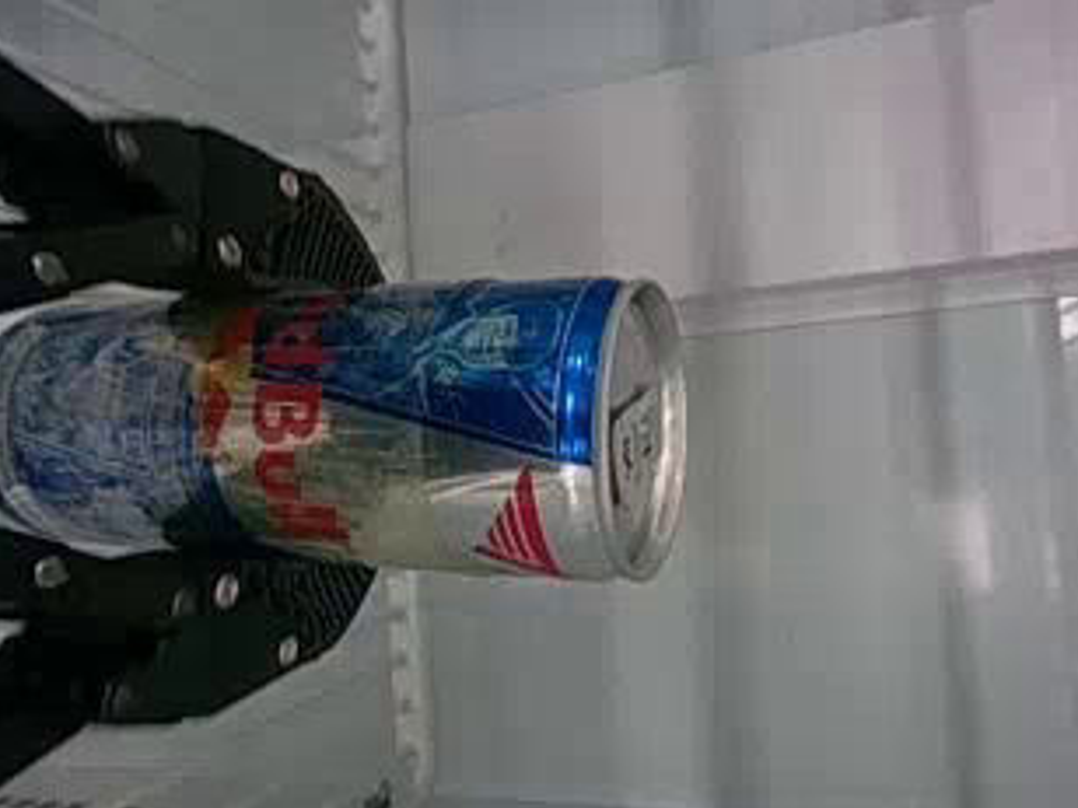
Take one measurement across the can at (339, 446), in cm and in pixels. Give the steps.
Physical size ≈ 4.9 cm
Edge pixels: (339, 292), (339, 561)
Size in the image = 561 − 292 = 269 px
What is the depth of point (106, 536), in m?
0.150
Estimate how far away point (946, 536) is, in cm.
25.5
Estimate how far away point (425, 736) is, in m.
0.290
